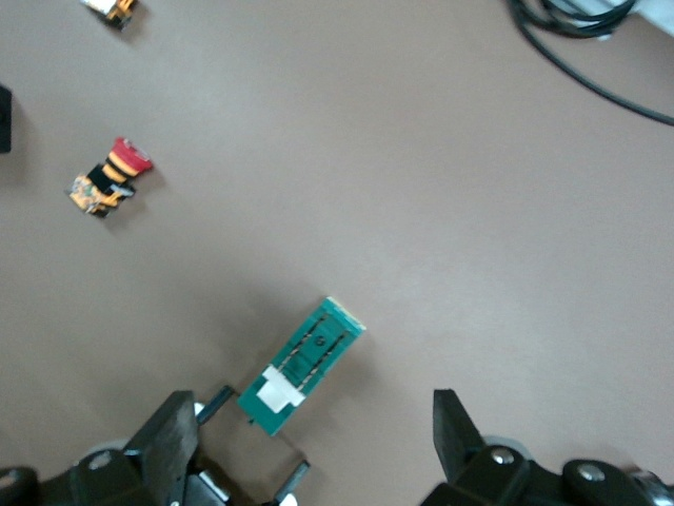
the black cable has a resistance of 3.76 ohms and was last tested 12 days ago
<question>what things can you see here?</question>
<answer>there's a teal boxy object with a white patch, small toy-like vehicles, a black cable and black gripper parts on a plain greyish surface.</answer>
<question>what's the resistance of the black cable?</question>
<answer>the black cable's resistance is 3.76 ohms.</answer>
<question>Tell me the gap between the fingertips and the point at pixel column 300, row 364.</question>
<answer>18.2 centimeters.</answer>
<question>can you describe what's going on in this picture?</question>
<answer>it's a view down onto a plain greyish surface where a teal boxy object sits near black gripper parts, with small toy-like vehicles off to the left and a coiled black cable in the top right corner.</answer>
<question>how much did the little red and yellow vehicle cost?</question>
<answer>can't tell from the photo</answer>
